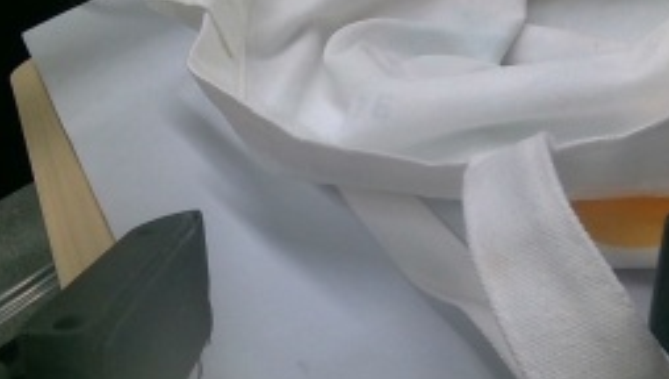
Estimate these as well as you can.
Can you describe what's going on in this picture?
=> A white fabric bag with wide handles lies open and crumpled on a pale surface, with a patch of orange showing near its right side. A dark gripper finger reaches in from the lower left, and a strip of light wood runs along the left edge of the surface.
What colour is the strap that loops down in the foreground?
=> The strap is white.
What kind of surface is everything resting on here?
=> A smooth, pale, plain surface.
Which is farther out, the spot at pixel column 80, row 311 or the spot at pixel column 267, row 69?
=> spot at pixel column 267, row 69
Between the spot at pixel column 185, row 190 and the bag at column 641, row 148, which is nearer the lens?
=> bag at column 641, row 148
